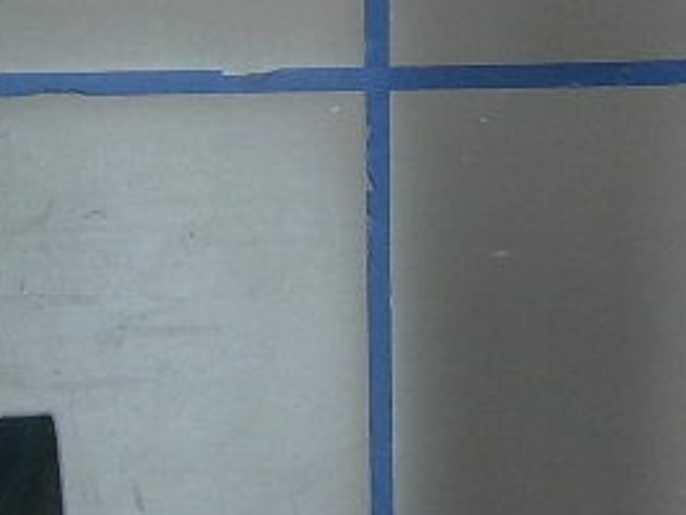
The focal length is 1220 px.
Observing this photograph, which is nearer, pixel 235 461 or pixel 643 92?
pixel 643 92

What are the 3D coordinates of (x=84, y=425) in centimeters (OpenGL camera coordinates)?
(-11.3, -7.2, -53.8)

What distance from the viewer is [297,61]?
19.66 inches

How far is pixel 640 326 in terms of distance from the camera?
0.520 metres

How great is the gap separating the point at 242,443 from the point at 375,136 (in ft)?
0.479

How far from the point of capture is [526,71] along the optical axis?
0.497 meters

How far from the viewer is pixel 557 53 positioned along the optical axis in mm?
495

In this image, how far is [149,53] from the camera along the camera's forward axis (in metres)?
0.501

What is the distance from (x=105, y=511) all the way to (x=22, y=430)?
42.3 cm

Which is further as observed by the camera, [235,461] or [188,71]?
[235,461]

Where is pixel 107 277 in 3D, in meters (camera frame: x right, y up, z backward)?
(-0.101, -0.008, -0.523)

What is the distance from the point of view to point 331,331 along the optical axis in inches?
20.66

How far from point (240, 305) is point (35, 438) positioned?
385mm

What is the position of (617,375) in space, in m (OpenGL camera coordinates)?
(0.117, -0.050, -0.525)

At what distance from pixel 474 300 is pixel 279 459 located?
0.110 meters

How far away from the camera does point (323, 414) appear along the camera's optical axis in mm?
533

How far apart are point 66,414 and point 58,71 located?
0.490 ft

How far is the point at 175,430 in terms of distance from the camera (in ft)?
1.762

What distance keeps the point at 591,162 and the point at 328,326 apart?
131 millimetres

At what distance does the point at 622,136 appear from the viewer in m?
0.502

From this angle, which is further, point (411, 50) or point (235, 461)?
point (235, 461)
